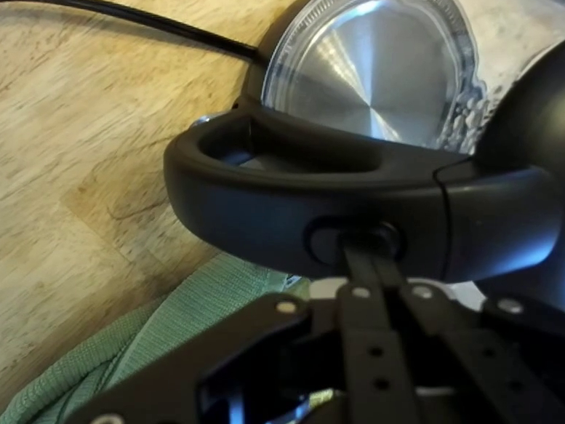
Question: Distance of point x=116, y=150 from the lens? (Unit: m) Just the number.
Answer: 0.328

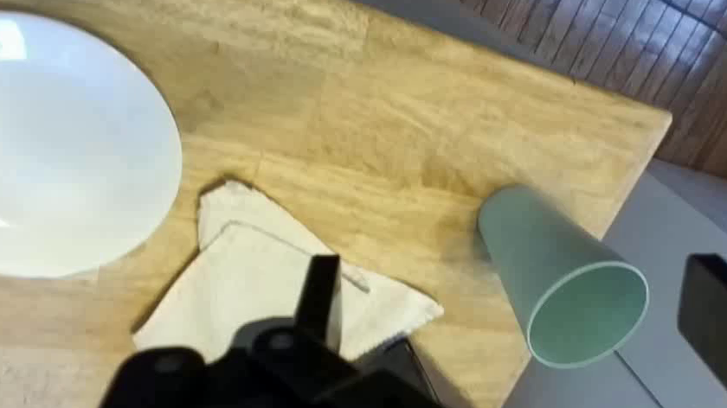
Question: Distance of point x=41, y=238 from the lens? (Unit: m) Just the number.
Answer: 0.421

